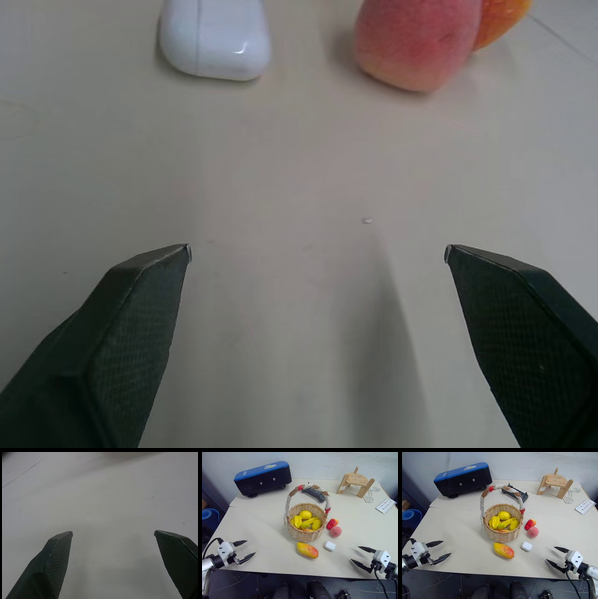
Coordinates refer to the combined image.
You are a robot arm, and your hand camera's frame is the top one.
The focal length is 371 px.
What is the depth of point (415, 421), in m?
0.10
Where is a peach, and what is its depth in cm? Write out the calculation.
Position in the image: (416, 42)
Edge pixels: (354, 45), (473, 45)
Apparent size = 473 - 354 = 119 px
Real size ≈ 5.6 cm
Depth = focal length · real size / apparent size = 371 · 5.6 / 119 = 17.5 cm
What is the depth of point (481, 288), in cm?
8.4
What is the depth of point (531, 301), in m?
0.07
